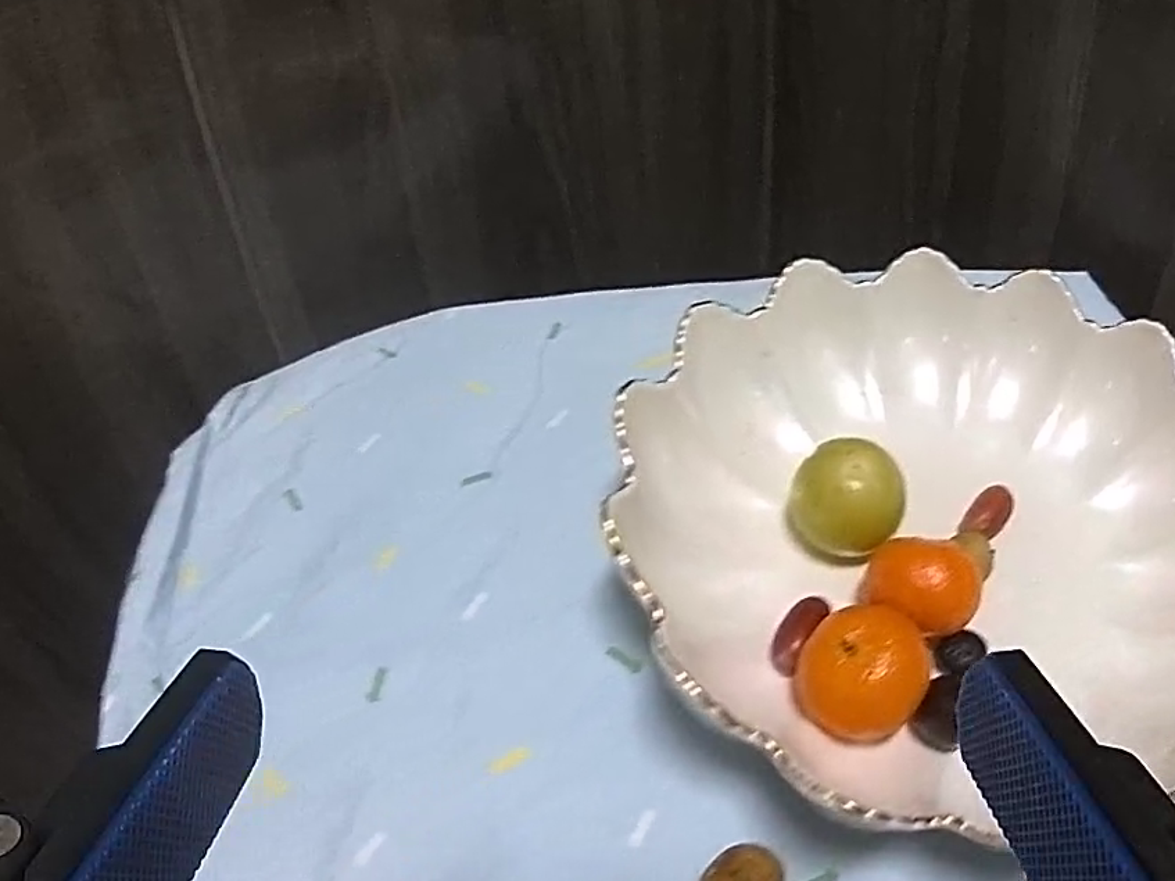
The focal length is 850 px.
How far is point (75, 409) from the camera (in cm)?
43.6
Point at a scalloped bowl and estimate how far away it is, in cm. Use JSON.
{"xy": [1139, 583], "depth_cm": 31.0}
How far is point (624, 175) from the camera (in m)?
0.623
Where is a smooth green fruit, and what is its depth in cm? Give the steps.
Position in the image: (845, 495)
Edge pixels: (846, 439), (846, 558)
Size in the image = 558 - 439 = 119 px
Real size: about 4.8 cm
Distance from the camera = focal length * real size / size in the image = 850 * 4.8 / 119 = 34.3 cm
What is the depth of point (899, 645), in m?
0.266
